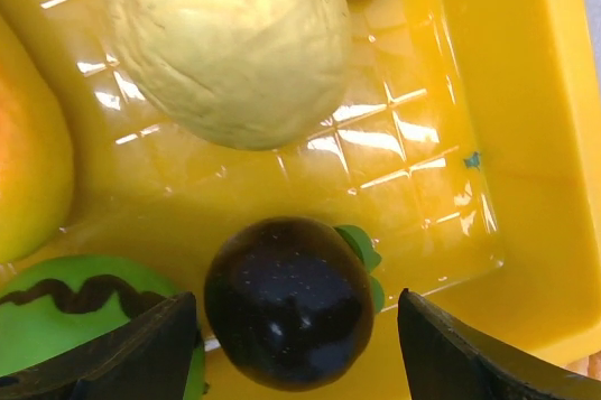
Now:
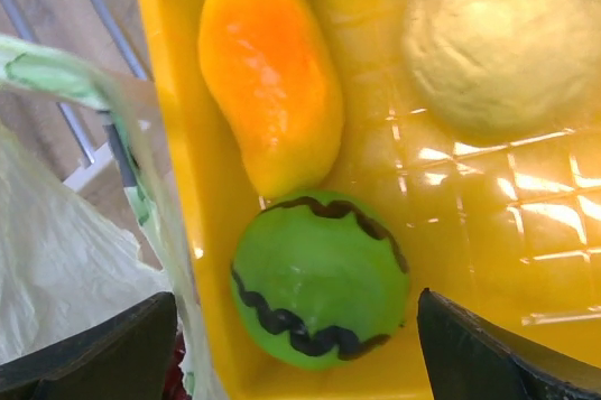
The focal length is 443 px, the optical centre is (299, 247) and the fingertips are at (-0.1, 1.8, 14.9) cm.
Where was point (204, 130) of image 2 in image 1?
out of view
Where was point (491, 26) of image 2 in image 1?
[209, 43]
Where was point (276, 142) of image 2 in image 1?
out of view
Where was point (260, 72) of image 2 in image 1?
out of view
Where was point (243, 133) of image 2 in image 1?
out of view
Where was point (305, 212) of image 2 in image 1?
[46, 308]
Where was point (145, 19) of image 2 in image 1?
out of view
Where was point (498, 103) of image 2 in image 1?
[244, 127]
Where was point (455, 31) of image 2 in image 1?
[168, 47]
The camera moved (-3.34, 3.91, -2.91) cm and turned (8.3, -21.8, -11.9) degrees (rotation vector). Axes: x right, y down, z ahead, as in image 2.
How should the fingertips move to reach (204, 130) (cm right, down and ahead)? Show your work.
Same point in image 1: out of view, so can't triangulate
Depth by eye: about 21.6 cm
Right of the camera = (x - centre x) * depth / focal length = (204 - 299) * 21.6 / 443 = -4.6 cm
Down from the camera = (y - centre y) * depth / focal length = (130 - 247) * 21.6 / 443 = -5.7 cm
Offset = (right, down, depth) - fingertips = (-4.6, -5.7, 21.6) - (-0.1, 1.8, 14.9) = (-4.5, -7.5, 6.7) cm
Between the fingers? no
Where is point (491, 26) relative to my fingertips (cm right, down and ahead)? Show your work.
Same point in image 1: (209, 43)
Lens distortion: small
With the camera's turn undone = (209, 43) rotated by (-8.3, 21.8, 11.9) degrees = (415, 118)
Shift in y = 118 - 26 = 92 px
Pixels from centre = 118 - 247 = -129 px
Depth = (focal length * move down - pixels from centre * move ahead) / shift = (443 * 3.91 - (-129) * (-2.91)) / 92 = (1732.13 - 375.39) / 92 = 1356.74 / 92 = 14.7 cm
Right of the camera = (x - centre x) * depth / focal length = (491 - 299) * 14.7 / 443 = 6.4 cm
Down from the camera = (y - centre y) * depth / focal length = (26 - 247) * 14.7 / 443 = -7.3 cm
Offset = (right, down, depth) - fingertips = (6.4, -7.3, 14.7) - (-0.1, 1.8, 14.9) = (6.5, -9.1, -0.2) cm
Between the fingers? no
